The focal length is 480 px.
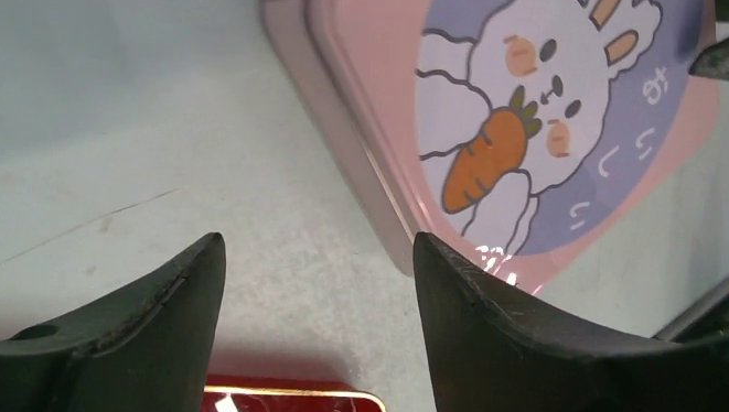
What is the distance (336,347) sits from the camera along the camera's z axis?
26.4 centimetres

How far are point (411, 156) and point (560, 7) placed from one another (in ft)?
0.29

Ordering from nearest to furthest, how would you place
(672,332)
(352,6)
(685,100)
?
(352,6) < (685,100) < (672,332)

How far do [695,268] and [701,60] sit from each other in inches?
13.15

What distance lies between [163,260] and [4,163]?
6.9 cm

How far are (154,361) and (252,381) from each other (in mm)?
159

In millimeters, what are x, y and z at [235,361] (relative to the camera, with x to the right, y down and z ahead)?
(-63, 76, 230)

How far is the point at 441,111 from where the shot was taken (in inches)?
6.94

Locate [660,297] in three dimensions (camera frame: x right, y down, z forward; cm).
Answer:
(27.3, 8.5, 46.4)

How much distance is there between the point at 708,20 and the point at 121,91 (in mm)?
278

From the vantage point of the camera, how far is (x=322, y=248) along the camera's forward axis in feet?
0.78

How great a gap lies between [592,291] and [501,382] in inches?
13.92

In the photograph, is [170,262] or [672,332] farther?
[672,332]

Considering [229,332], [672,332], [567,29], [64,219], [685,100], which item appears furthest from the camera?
[672,332]

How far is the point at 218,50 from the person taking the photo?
0.594 feet

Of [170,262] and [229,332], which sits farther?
[229,332]

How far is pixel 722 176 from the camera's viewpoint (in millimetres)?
460

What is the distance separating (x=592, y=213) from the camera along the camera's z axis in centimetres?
24.5

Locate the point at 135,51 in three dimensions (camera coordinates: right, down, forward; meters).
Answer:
(-0.084, -0.057, 0.165)

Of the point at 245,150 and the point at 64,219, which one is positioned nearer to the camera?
the point at 64,219

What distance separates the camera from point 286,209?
220 mm

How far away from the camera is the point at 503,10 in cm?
17.7

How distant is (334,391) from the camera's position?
0.813ft
